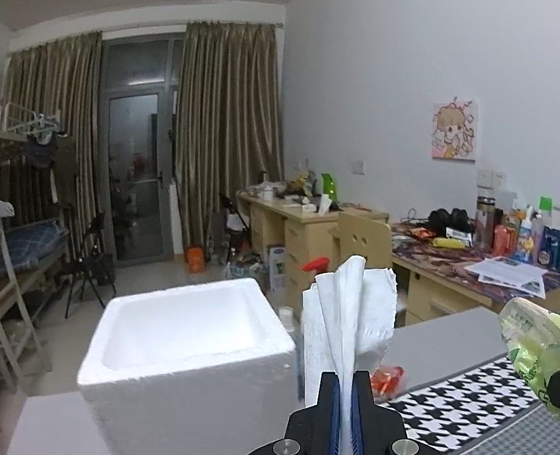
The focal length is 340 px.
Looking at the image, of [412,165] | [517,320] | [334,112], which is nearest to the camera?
[517,320]

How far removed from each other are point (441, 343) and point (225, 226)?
2.866 m

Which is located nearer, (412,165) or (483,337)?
(483,337)

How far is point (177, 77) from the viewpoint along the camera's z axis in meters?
3.512

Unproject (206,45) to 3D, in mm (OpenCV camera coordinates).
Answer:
(-900, -2065, 3378)

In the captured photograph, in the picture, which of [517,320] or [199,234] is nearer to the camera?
[517,320]

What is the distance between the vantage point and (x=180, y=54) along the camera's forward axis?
345.8 cm

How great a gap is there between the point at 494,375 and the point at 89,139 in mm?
3853

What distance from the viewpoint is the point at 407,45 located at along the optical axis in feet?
5.667

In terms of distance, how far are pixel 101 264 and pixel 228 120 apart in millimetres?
1978

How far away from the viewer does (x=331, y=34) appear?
260.4 cm

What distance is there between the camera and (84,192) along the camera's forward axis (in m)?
3.220

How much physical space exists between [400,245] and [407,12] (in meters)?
1.546

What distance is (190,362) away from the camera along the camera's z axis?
227mm

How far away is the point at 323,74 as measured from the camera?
9.092 feet

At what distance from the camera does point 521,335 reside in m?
0.130

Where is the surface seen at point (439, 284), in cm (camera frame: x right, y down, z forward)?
(47.1, 16.1, 91.1)

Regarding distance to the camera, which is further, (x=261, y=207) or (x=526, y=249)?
(x=261, y=207)

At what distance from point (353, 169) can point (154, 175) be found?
2.325 m

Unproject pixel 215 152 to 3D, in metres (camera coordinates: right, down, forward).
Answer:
(-0.725, -0.835, 3.637)

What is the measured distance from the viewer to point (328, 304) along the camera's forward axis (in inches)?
4.86

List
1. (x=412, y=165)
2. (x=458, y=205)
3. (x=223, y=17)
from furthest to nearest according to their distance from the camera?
1. (x=223, y=17)
2. (x=412, y=165)
3. (x=458, y=205)

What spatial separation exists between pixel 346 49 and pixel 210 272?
235.2 cm
